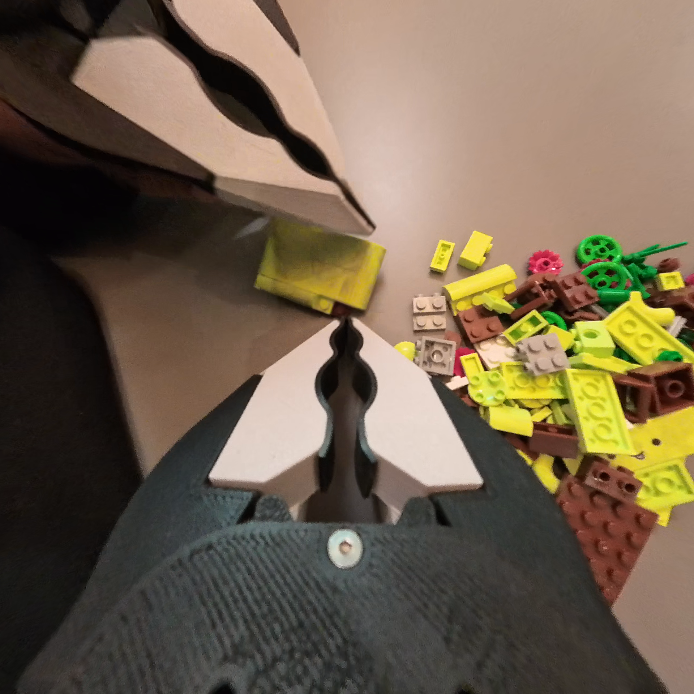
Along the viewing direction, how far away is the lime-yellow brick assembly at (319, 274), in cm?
14.8
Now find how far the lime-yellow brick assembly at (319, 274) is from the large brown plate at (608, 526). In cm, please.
16.0
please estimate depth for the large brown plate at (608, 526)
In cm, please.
11.2
